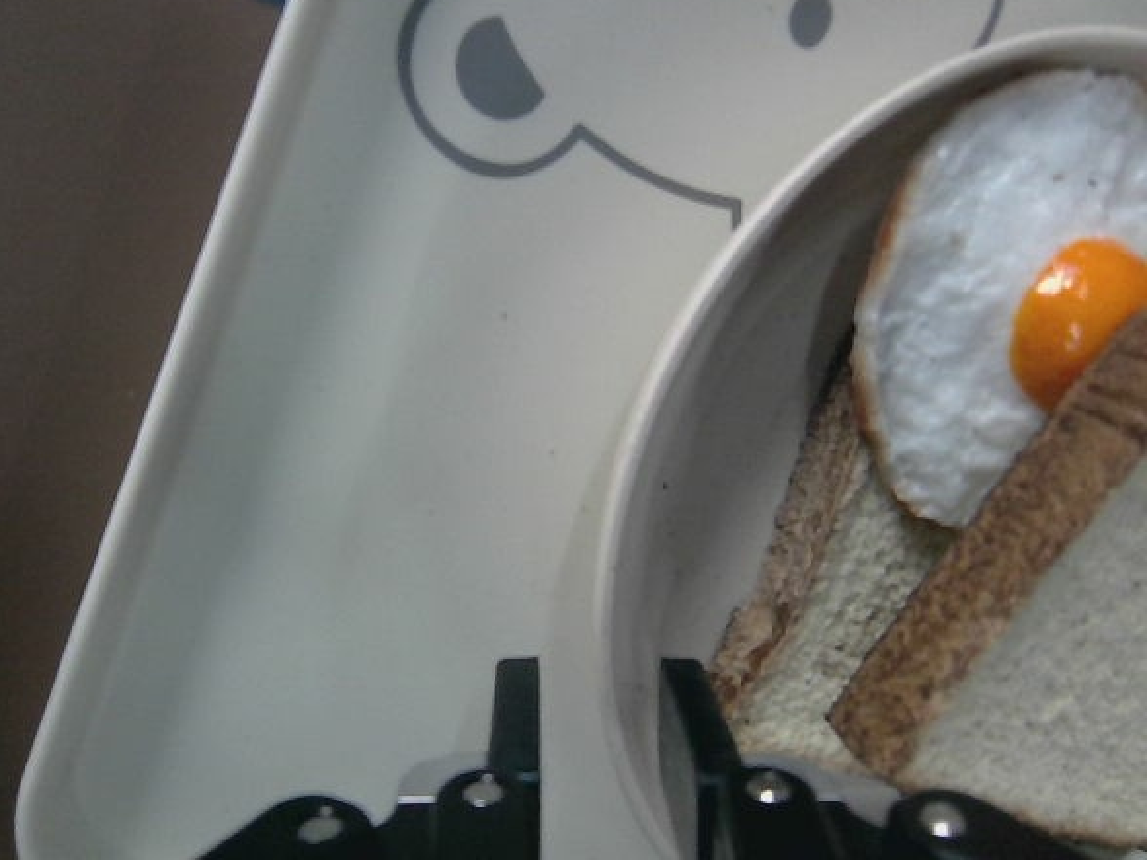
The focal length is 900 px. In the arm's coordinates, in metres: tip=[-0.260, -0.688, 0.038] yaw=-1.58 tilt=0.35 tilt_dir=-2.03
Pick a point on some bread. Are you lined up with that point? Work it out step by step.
Bread: at (1001, 693)
Spot straight below the gripper: (538, 630)
Gap right in the picture ≈ 0.069 m
Gap up in the picture ≈ 0.005 m, ignoring height (the point only appears below the landing spot because of the viewpoint)
Picture right, in the arm's axes = (cos(yaw), sin(yaw)) = (cos(-1.58), sin(-1.58)) = (-0.009, -1.000)
Picture up, in the arm's axes = (-sin(yaw), cos(yaw)) = (1.000, -0.009)
Move = gap right × picture right + gap up × picture up = 0.069 × (-0.009, -1.000) + 0.005 × (1.000, -0.009) = (0.004, -0.069) m
Target = tip + move = (-0.260, -0.688) + (0.004, -0.069) = (-0.256, -0.757) m
Length of the move = √(0.004² + (-0.069)²) = 0.069 m
Lined up (within 0.02 m)? 0.069 ≥ 0.02, so no
